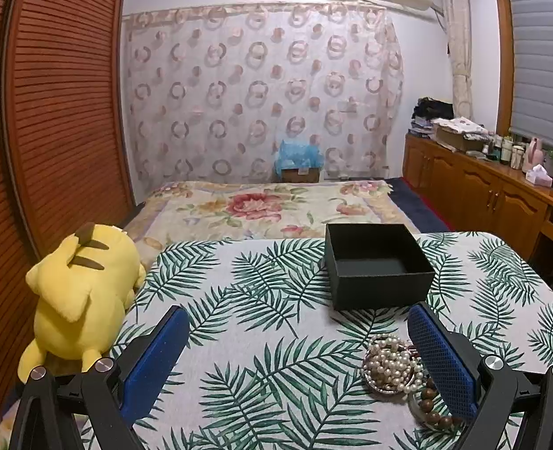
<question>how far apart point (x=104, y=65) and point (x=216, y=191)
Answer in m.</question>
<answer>0.910 metres</answer>
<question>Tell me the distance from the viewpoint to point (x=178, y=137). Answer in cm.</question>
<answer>206.0 centimetres from the camera.</answer>
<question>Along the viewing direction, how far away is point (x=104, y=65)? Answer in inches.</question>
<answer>Looks like 35.0 inches.</answer>
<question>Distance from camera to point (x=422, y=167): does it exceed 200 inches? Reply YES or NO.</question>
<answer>NO</answer>
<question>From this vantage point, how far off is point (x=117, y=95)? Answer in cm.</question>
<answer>It's about 104.8 centimetres away.</answer>
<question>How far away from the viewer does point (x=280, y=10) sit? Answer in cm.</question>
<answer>Point (x=280, y=10) sits about 165.6 centimetres away.</answer>
